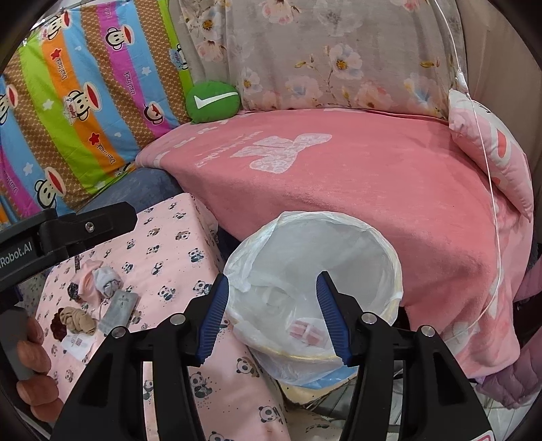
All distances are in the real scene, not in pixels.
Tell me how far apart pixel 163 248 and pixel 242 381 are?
12.07 inches

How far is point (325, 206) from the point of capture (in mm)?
363

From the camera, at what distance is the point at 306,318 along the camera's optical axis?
0.429m

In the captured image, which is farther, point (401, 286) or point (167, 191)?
point (167, 191)

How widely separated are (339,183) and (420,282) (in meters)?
0.238

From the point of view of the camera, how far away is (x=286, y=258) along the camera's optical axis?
40.5 centimetres

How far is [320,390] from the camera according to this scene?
335 mm

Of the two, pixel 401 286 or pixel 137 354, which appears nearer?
pixel 137 354

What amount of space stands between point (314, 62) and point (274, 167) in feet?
2.202

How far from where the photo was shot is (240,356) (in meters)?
0.216

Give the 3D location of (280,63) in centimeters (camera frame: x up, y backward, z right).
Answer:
(80.7, -80.0, 4.0)

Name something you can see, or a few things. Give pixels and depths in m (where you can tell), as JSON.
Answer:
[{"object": "pink blanket", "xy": [373, 190], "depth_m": 0.345}, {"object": "white plastic bag", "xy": [315, 271]}, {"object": "small pink-and-white wrapper", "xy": [305, 332], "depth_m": 0.386}]

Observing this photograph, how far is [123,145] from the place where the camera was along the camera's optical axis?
86.0cm

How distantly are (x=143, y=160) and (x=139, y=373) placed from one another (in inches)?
44.88

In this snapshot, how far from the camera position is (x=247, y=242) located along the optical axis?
0.333 meters

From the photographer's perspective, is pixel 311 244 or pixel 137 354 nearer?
pixel 137 354

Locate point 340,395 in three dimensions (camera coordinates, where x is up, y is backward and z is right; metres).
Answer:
(-0.686, -0.635, 0.281)

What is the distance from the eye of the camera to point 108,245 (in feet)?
1.452
